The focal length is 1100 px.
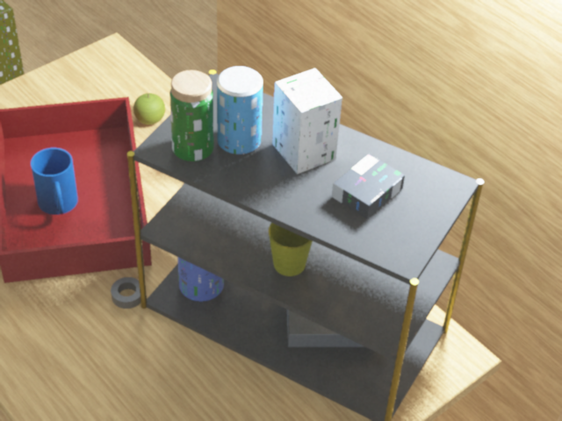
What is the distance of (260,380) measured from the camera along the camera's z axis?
1814 mm

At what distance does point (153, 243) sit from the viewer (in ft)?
5.805

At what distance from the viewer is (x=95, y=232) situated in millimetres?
2021

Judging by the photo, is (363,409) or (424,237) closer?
(424,237)

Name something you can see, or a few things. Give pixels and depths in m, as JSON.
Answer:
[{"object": "cup", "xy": [288, 256], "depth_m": 1.678}]

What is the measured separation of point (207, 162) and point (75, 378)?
446 millimetres

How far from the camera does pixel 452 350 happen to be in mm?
1870

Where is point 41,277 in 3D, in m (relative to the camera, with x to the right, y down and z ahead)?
(-0.422, 0.119, 1.943)

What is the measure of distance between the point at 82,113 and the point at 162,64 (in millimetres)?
1689

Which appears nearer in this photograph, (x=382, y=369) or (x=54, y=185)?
(x=382, y=369)

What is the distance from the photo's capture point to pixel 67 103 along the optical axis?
2.154m

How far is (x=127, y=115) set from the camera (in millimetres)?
2150

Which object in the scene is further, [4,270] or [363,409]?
[4,270]

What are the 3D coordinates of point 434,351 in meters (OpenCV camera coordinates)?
(0.260, 0.239, 1.867)

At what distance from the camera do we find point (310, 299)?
1693mm

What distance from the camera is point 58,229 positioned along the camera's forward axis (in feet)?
6.639

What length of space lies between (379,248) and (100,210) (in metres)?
0.712

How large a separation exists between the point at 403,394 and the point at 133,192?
21.47 inches
